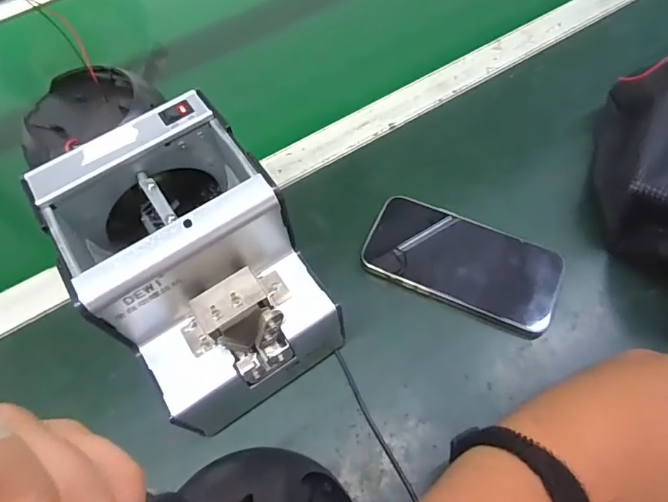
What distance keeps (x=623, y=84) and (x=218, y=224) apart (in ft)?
1.31

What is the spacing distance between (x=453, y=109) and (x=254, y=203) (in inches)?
12.13

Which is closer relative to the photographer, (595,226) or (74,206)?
(74,206)

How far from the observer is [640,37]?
1.750ft

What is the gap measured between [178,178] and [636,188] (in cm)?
36.0

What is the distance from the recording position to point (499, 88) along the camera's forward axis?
0.52 m

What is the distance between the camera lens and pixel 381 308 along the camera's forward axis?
0.39 m

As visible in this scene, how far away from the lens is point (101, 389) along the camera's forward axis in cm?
38.0

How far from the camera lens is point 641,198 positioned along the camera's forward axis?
1.246ft

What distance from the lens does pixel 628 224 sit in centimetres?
38.8

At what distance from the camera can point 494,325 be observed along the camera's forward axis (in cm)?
38.4

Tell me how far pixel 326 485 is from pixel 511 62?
46.7cm

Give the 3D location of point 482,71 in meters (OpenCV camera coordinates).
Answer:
(0.161, -0.196, 0.518)

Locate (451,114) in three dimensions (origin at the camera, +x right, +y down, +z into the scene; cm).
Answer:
(12.4, -14.4, 50.1)

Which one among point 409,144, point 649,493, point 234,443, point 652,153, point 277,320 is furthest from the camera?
point 409,144

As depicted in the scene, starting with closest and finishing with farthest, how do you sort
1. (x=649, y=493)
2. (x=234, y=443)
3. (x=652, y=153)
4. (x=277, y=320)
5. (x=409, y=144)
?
(x=649, y=493)
(x=277, y=320)
(x=234, y=443)
(x=652, y=153)
(x=409, y=144)

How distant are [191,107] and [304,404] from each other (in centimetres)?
23.1

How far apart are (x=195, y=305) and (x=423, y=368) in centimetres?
18.3

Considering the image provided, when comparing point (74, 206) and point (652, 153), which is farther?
point (652, 153)

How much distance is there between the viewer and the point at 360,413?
1.176 ft

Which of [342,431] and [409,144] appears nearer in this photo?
[342,431]

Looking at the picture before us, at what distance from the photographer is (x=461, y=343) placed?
1.237 ft

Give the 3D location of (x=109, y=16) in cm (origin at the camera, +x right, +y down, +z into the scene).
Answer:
(-35.5, -37.0, 75.1)
